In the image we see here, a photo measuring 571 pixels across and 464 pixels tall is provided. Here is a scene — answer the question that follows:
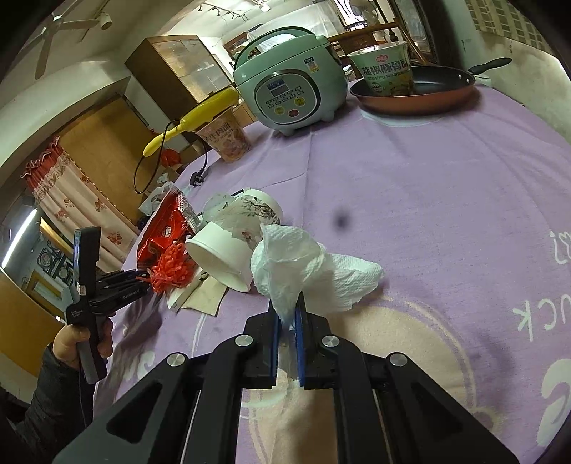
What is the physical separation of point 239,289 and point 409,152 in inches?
9.65

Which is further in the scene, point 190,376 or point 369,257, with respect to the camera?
point 369,257

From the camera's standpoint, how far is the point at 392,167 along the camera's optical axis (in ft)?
0.70

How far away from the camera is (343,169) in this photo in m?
0.25

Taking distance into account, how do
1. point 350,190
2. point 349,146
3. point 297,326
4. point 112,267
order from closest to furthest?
point 297,326
point 350,190
point 349,146
point 112,267

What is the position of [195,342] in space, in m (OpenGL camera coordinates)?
(-0.095, -0.102, -0.198)

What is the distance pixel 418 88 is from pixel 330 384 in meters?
0.51

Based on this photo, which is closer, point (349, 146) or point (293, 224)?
point (293, 224)

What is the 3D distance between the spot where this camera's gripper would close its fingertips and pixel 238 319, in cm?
8.4

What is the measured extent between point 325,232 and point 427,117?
0.26 meters

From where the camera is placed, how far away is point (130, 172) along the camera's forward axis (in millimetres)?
1677

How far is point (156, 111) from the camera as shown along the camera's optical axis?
1.79 meters

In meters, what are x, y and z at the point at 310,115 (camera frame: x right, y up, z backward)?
(0.043, 0.231, -0.348)

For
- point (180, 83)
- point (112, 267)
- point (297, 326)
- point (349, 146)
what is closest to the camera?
point (297, 326)

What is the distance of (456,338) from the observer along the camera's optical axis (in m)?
0.10

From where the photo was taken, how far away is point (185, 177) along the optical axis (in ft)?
2.11

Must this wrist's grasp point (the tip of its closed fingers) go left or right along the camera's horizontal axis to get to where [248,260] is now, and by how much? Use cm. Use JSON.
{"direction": "left", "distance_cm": 3.2}

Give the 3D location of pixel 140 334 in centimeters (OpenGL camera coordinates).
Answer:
(-21.8, -13.6, -25.4)

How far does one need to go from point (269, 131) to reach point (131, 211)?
180.9cm

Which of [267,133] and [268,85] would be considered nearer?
[268,85]

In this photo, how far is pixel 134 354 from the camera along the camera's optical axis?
233mm

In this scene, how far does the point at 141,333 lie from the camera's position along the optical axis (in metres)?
0.26

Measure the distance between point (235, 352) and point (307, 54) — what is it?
0.42 metres

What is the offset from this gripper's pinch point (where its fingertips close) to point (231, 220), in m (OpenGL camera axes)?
(-0.049, 0.056, -0.058)

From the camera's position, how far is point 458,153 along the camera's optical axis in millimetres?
175

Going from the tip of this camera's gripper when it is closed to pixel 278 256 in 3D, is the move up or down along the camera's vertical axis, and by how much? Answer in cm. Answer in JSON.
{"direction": "up", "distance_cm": 3.0}

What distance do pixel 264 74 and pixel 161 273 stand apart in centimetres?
35.1
